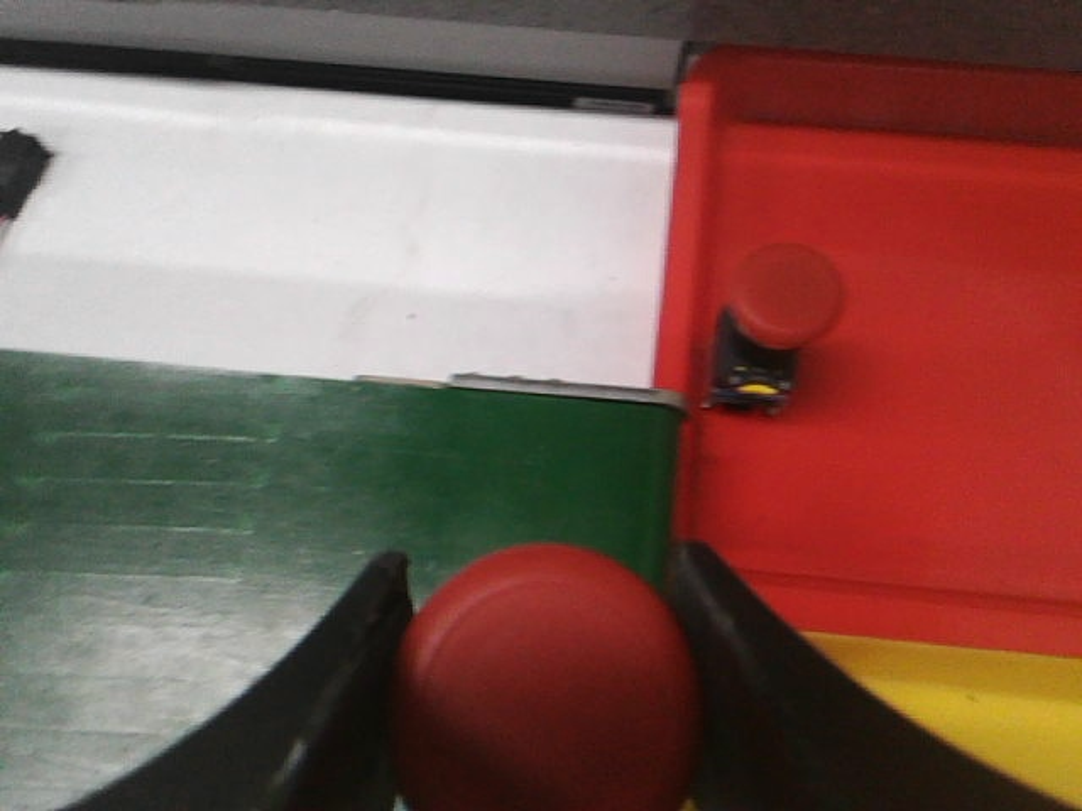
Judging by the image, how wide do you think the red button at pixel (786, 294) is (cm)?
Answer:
3.7 cm.
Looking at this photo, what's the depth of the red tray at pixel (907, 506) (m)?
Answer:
0.325 m.
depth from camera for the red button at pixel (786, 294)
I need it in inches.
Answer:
10.9 in.
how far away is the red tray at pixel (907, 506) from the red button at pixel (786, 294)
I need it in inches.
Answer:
4.3 in.
